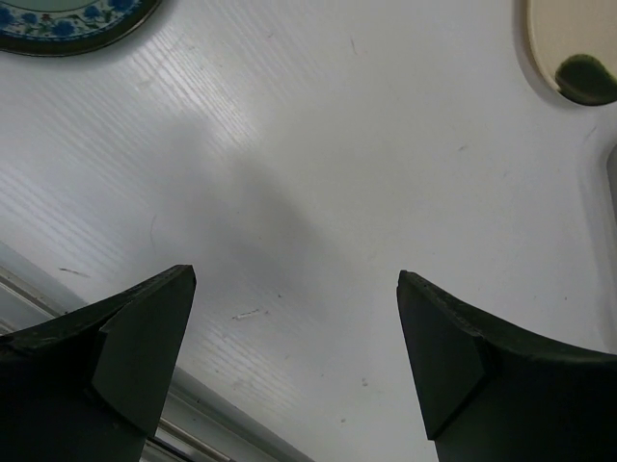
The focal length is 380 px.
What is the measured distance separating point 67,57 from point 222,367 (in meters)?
0.224

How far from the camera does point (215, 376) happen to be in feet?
0.938

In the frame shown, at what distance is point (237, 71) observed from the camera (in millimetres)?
234

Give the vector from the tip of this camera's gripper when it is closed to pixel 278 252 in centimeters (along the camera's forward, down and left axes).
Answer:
(12.4, -0.4, 1.6)

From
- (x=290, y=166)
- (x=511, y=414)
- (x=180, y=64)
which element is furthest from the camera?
(x=290, y=166)

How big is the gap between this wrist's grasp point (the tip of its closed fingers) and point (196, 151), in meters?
0.131

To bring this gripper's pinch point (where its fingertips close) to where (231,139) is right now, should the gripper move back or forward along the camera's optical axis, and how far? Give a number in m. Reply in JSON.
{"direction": "forward", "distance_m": 0.095}

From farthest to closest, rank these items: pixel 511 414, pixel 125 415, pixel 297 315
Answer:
pixel 297 315 > pixel 125 415 > pixel 511 414

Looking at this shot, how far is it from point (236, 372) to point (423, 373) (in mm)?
207

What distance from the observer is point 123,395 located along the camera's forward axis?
0.315 feet

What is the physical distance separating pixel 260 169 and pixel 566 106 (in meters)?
0.261

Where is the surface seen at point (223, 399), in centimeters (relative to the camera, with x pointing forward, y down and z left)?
(29.3, 12.9, 6.6)

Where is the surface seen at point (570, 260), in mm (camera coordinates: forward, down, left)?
(359, 25, -250)

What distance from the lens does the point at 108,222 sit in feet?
0.777

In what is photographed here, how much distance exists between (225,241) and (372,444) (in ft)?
0.789

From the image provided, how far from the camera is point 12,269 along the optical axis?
23.0 cm

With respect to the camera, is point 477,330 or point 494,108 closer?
point 477,330

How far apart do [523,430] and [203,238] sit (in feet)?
0.727

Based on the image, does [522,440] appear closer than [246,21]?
Yes

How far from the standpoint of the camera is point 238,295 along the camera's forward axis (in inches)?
10.76

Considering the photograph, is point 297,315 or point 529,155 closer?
point 297,315

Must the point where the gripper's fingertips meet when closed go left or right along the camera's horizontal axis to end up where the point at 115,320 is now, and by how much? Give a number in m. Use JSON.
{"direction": "left", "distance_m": 0.041}

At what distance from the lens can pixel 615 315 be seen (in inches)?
15.71

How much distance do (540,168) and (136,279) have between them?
33.1 centimetres

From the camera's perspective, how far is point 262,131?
24.8cm

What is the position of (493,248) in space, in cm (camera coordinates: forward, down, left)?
(32.8, 1.2, -16.1)

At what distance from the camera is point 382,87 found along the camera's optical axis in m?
0.263
